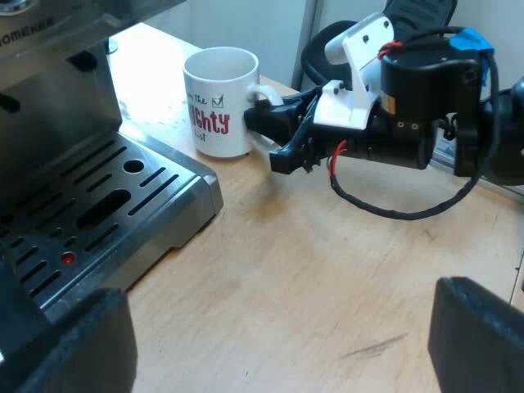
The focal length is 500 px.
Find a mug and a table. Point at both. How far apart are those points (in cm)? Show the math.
Mug: pixel (219, 103), depth ≈ 50.4 cm
Table: pixel (311, 270), depth ≈ 48.0 cm
Gap in the image plane ≈ 19.0 cm
Depth gap = 50.4 − 48.0 = 2.4 cm
Distance = √(gap in the image plane² + depth gap²) = √(19.0² + 2.4²) = 19.2 cm
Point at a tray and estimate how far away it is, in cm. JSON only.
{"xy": [175, 196], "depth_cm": 44.7}
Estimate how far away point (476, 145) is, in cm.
37.7
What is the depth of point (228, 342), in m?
0.416
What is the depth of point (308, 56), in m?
1.260
